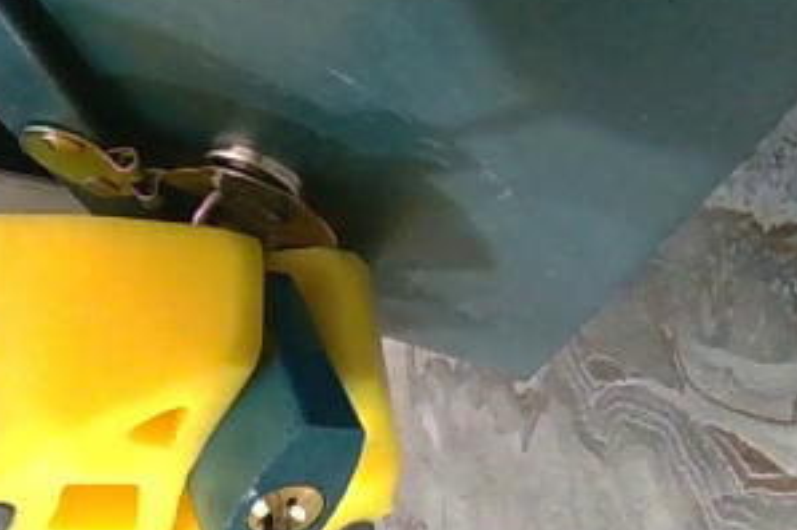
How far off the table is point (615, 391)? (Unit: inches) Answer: Its height is 0.0 in.
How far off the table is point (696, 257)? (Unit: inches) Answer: It's 0.0 in up.
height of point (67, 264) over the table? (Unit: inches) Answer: It's 4.6 in up.
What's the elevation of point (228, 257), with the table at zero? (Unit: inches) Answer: It's 4.0 in up.
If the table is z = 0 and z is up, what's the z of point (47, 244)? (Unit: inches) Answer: Its height is 4.7 in.
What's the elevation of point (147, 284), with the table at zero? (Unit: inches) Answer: It's 4.3 in up.
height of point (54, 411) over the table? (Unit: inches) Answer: It's 4.6 in up.
